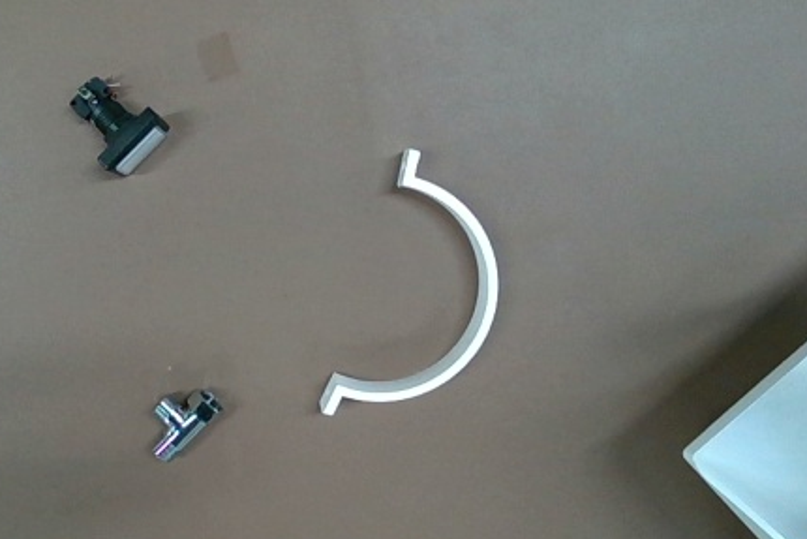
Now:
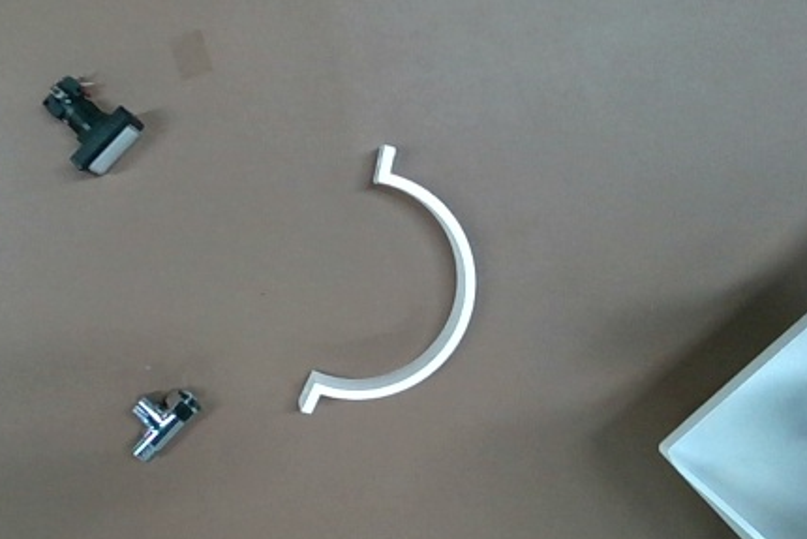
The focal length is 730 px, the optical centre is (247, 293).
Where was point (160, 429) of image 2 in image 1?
[181, 429]
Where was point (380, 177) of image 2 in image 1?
[404, 180]
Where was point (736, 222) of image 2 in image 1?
[758, 229]
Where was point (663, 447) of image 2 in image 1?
[687, 453]
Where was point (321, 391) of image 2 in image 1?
[343, 393]
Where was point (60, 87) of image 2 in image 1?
[88, 88]
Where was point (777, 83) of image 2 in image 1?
[800, 91]
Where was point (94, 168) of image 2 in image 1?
[121, 168]
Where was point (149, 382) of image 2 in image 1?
[170, 382]
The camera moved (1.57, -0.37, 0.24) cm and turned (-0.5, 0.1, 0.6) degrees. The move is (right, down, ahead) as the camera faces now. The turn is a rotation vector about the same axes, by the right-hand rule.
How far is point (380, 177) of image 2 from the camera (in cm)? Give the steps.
Match in image 1: (404, 180)
Lens distortion: small
Without the rotation = (404, 180) rotated by (0.5, -0.1, -0.6) degrees = (402, 172)
Parallax in x = 402 − 380 = 22 px
Pixels from centre = 402 − 247 = 155 px
Depth = (focal length × move right − pixels from centre × move ahead) / parallax = (730 × 1.57 − 155 × 0.24) / 22 = (1146.1 − 37.2) / 22 = 1108.9 / 22 = 50.4 cm
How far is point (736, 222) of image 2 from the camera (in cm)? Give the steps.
Match in image 1: (758, 229)
Lens distortion: small
Without the rotation = (758, 229) rotated by (0.5, -0.1, -0.6) degrees = (756, 217)
Parallax in x = 756 − 736 = 20 px
Pixels from centre = 756 − 247 = 509 px
Depth = (focal length × move right − pixels from centre × move ahead) / parallax = (730 × 1.57 − 509 × 0.24) / 20 = (1146.1 − 122.16) / 20 = 1023.94 / 20 = 51.2 cm
